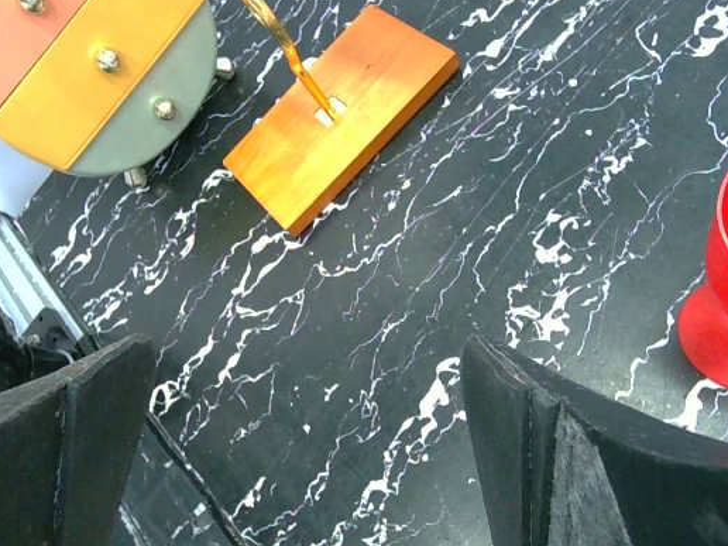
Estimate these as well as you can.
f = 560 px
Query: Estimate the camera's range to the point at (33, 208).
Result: 0.684 meters
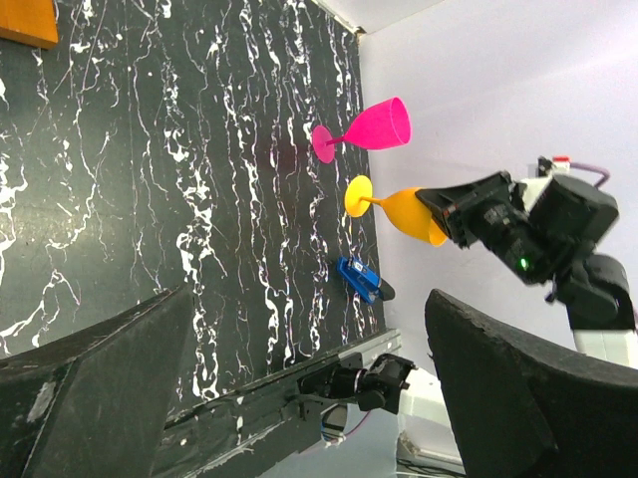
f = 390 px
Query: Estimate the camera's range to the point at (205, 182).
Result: 0.526 meters
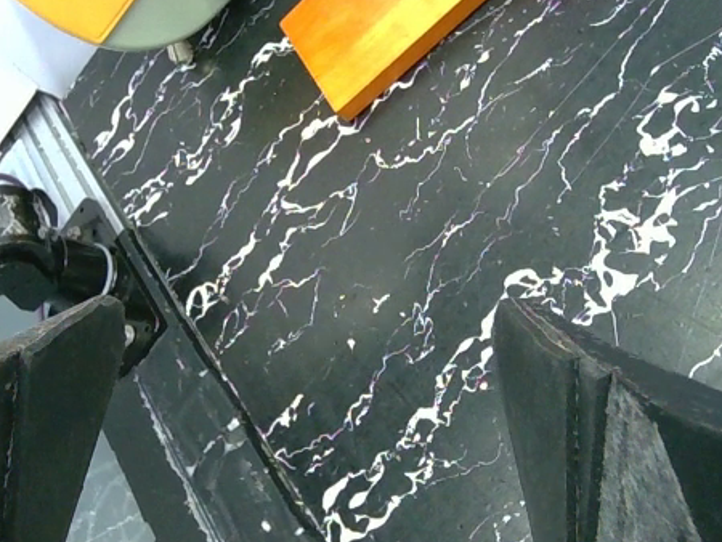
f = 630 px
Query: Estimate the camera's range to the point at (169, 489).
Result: 0.493 meters
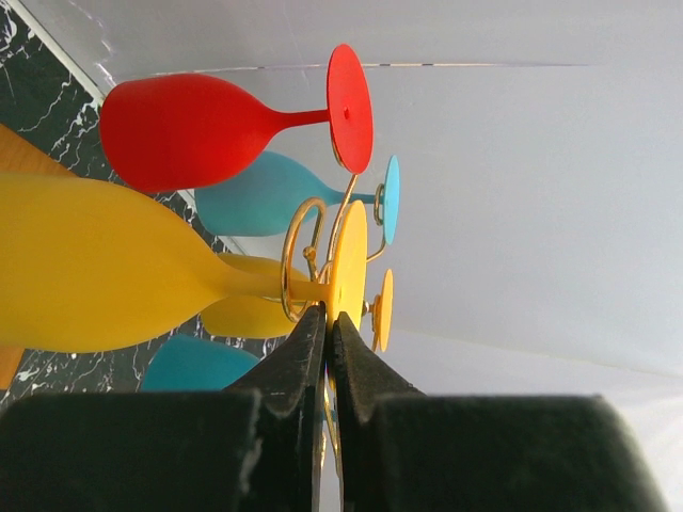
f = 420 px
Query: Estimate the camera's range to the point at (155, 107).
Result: 0.269 meters
